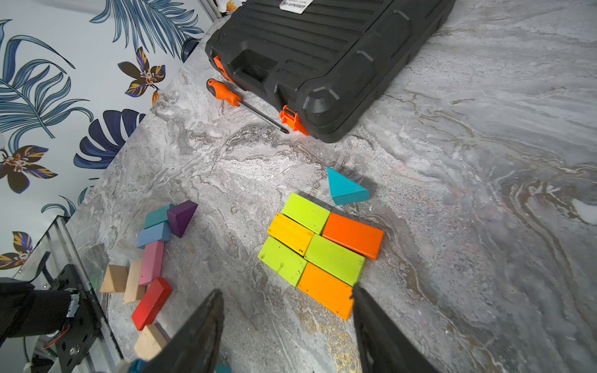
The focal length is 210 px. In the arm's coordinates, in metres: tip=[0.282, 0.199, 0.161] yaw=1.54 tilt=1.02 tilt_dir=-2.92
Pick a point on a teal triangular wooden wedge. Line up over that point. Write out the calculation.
Teal triangular wooden wedge: at (347, 192)
Spot straight below the gripper: (342, 304)
Offset right in the image ≈ 0.021 m
Offset up in the image ≈ 0.104 m
Image right, in the arm's axes = (cos(yaw), sin(yaw)) = (cos(1.54), sin(1.54)) = (0.031, 1.000)
Image up, in the arm's axes = (-sin(yaw), cos(yaw)) = (-1.000, 0.031)
Move = offset right × image right + offset up × image up = 0.021 × (0.031, 1.000) + 0.104 × (-1.000, 0.031) = (-0.103, 0.024) m
New position = tip + move = (0.282, 0.199) + (-0.103, 0.024) = (0.179, 0.223) m
Length of the move = √((-0.103)² + 0.024²) = 0.106 m
Lined up before moving (within 0.02 m)? 0.106 ≥ 0.02, so no
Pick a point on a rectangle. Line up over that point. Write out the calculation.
Rectangle: at (357, 236)
Spot straight below the gripper: (342, 304)
Offset right in the image ≈ 0.024 m
Offset up in the image ≈ 0.061 m
Image right, in the arm's axes = (cos(yaw), sin(yaw)) = (cos(1.54), sin(1.54)) = (0.031, 1.000)
Image up, in the arm's axes = (-sin(yaw), cos(yaw)) = (-1.000, 0.031)
Move = offset right × image right + offset up × image up = 0.024 × (0.031, 1.000) + 0.061 × (-1.000, 0.031) = (-0.060, 0.026) m
New position = tip + move = (0.282, 0.199) + (-0.060, 0.026) = (0.222, 0.225) m
Length of the move = √((-0.060)² + 0.026²) = 0.065 m
Lined up before moving (within 0.02 m)? 0.065 ≥ 0.02, so no
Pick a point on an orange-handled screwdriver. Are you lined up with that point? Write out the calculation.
Orange-handled screwdriver: at (218, 89)
Spot straight below the gripper: (342, 304)
Offset right in the image ≈ -0.210 m
Offset up in the image ≈ 0.368 m
Image right, in the arm's axes = (cos(yaw), sin(yaw)) = (cos(1.54), sin(1.54)) = (0.031, 1.000)
Image up, in the arm's axes = (-sin(yaw), cos(yaw)) = (-1.000, 0.031)
Move = offset right × image right + offset up × image up = -0.210 × (0.031, 1.000) + 0.368 × (-1.000, 0.031) = (-0.375, -0.199) m
New position = tip + move = (0.282, 0.199) + (-0.375, -0.199) = (-0.093, 0.000) m
Length of the move = √((-0.375)² + (-0.199)²) = 0.425 m
Lined up (within 0.02 m)? 0.425 ≥ 0.02, so no
